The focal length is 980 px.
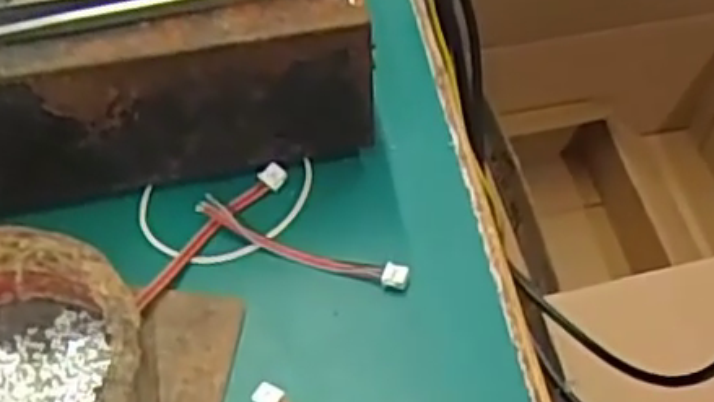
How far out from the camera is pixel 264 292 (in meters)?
0.331

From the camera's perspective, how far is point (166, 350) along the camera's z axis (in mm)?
318

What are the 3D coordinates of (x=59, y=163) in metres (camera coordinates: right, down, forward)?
(-0.097, -0.012, 0.334)

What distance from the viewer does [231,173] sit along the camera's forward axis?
1.169ft

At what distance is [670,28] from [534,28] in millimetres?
187

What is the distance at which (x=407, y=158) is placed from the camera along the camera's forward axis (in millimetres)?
364

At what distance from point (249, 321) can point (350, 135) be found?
0.250ft

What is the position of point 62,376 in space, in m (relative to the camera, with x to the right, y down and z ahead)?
(-0.087, 0.052, 0.304)

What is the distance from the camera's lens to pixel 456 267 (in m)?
0.338

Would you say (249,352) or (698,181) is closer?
(249,352)

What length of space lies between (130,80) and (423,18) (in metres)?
0.144

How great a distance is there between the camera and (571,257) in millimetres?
1248

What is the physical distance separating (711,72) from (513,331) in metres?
1.003

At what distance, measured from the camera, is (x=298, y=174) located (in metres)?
0.358

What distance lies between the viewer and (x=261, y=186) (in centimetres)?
35.3

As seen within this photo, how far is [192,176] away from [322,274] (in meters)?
0.060

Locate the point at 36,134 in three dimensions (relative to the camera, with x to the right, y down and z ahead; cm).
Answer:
(-9.9, -2.1, 31.9)

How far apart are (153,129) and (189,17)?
0.137ft

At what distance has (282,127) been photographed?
0.343m

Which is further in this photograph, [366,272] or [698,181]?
[698,181]
